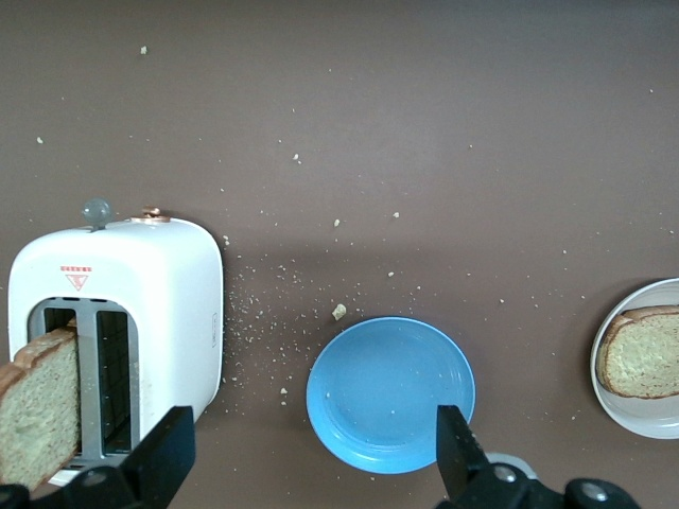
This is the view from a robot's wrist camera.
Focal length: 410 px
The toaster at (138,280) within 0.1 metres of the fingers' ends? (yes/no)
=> No
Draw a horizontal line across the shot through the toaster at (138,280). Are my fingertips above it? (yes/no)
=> No
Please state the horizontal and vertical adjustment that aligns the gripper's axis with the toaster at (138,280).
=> Left 0.150 metres, up 0.032 metres
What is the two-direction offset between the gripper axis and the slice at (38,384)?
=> Left 0.211 metres, down 0.041 metres
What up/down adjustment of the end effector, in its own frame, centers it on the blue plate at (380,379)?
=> Down 0.112 metres
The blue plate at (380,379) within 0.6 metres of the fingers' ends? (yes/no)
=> Yes
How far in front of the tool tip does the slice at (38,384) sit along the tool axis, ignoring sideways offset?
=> 0.129 metres
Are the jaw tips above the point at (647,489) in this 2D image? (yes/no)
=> Yes
